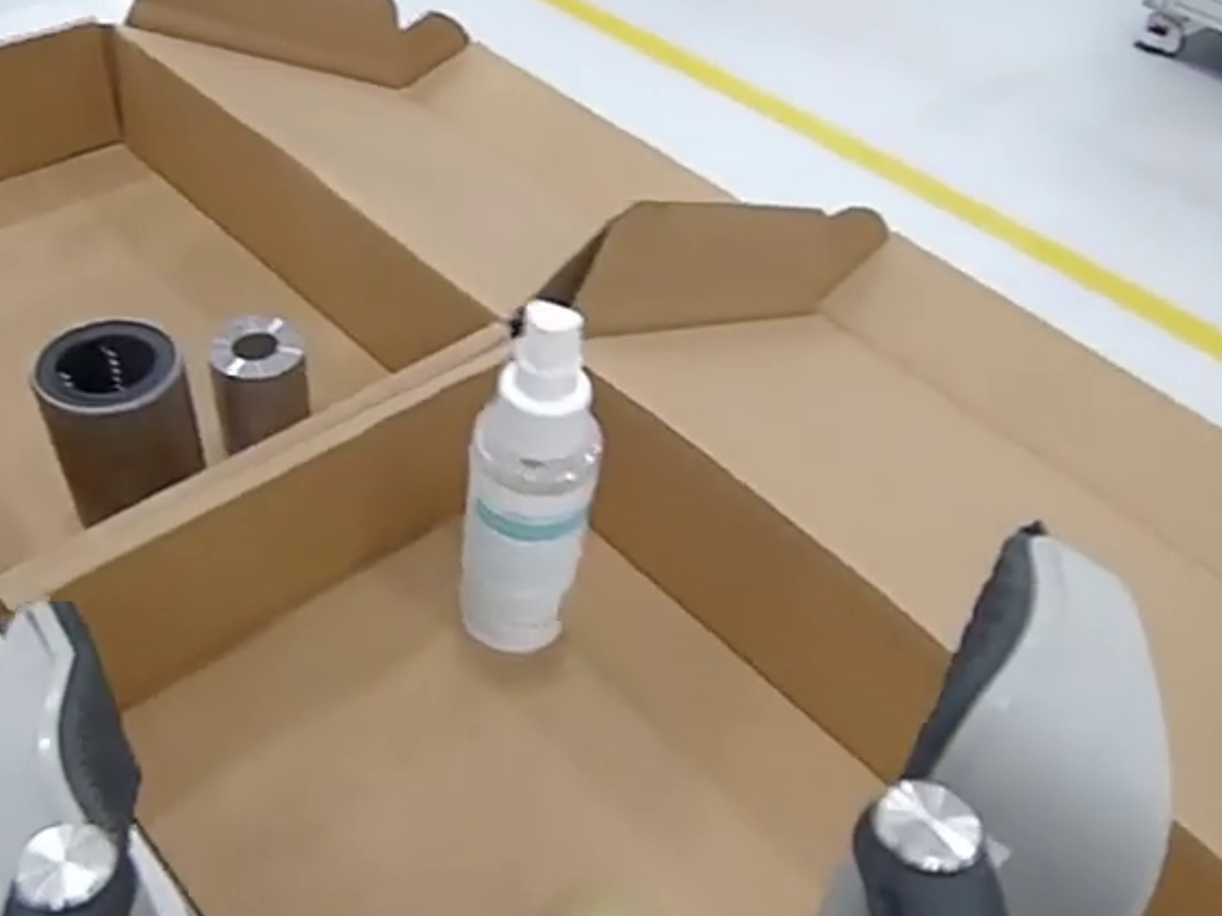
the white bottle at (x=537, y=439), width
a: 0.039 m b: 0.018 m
a

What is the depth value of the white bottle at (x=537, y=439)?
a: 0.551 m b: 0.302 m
b

